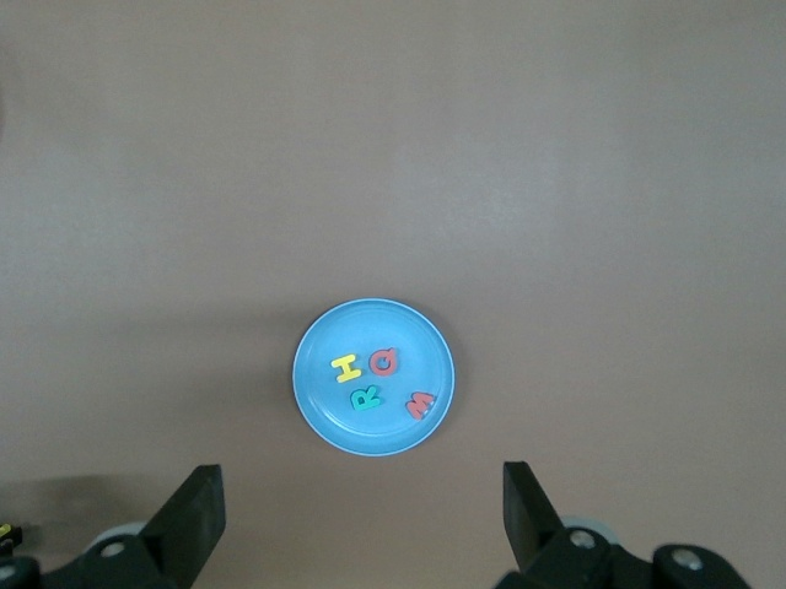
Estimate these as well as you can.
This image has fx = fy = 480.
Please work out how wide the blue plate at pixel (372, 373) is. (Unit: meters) about 0.197m
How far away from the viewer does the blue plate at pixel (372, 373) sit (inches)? about 23.5in
